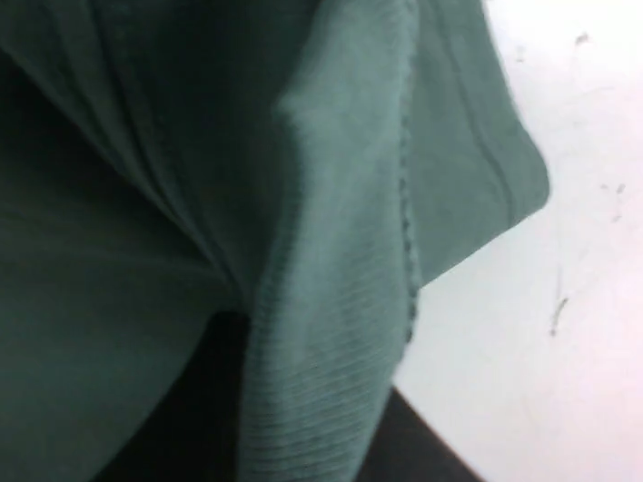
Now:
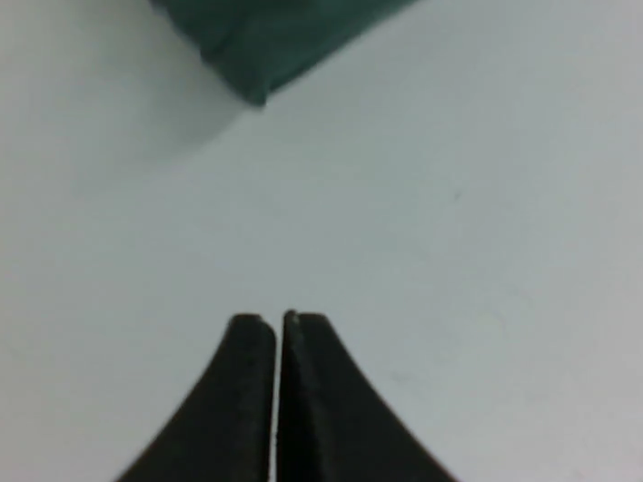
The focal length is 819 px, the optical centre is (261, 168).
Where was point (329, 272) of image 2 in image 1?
out of view
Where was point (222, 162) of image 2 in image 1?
out of view
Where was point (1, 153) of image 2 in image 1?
out of view
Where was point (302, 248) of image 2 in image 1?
out of view
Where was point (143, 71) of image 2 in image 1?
out of view
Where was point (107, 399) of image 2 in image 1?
out of view
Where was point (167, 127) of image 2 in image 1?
out of view
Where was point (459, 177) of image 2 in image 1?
out of view
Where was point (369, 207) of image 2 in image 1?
out of view
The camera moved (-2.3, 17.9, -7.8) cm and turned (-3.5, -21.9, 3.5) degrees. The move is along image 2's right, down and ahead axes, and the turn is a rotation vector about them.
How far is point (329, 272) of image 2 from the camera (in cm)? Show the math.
Match in image 1: out of view, so can't triangulate
Depth ≈ 35.3 cm
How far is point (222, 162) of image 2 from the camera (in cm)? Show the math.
Match in image 1: out of view, so can't triangulate
Depth ≈ 35.4 cm
